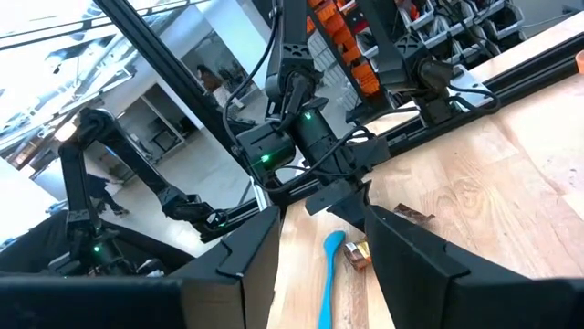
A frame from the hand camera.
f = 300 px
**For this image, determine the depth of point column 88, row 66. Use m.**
Roughly 4.430 metres from the viewpoint.

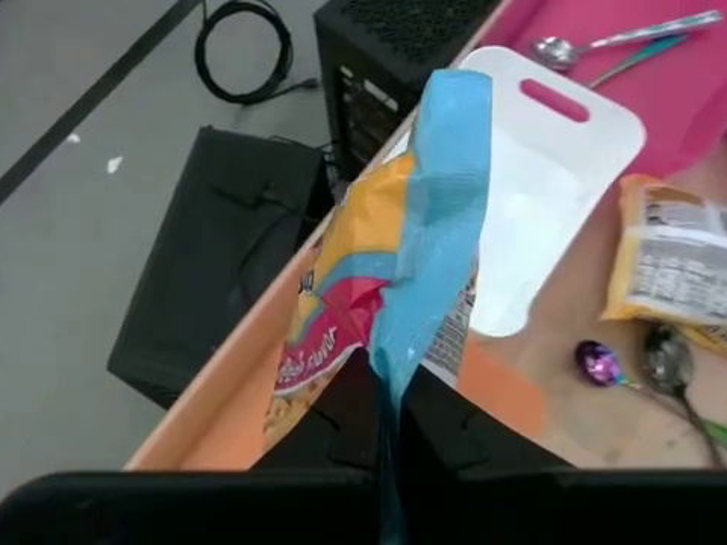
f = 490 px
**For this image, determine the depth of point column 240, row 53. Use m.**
Roughly 1.500 metres from the viewpoint.

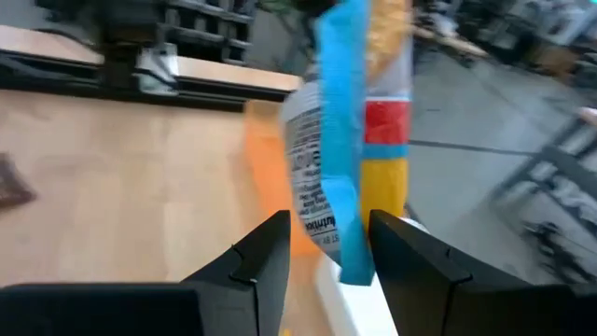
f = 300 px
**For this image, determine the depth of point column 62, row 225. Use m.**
Roughly 0.315 metres from the viewpoint.

